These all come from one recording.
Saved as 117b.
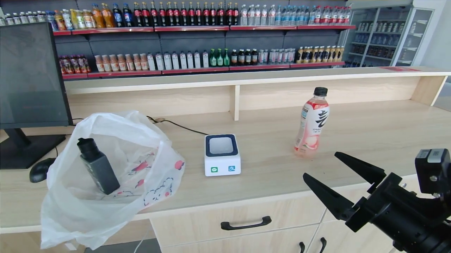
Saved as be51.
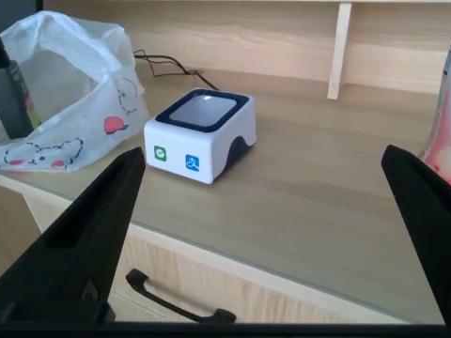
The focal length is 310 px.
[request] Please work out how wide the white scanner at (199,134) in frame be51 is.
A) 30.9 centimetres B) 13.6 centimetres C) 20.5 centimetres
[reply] B)
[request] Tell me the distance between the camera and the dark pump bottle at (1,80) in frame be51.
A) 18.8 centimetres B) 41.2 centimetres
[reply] B)
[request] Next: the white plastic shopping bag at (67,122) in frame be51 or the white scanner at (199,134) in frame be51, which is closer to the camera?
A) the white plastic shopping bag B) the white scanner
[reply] B)
